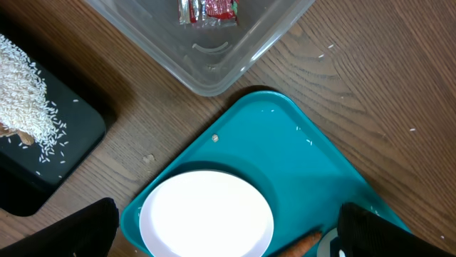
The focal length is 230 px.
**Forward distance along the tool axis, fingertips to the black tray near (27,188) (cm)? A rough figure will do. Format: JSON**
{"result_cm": 18}

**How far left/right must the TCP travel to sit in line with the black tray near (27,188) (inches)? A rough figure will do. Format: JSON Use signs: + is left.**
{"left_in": 11}

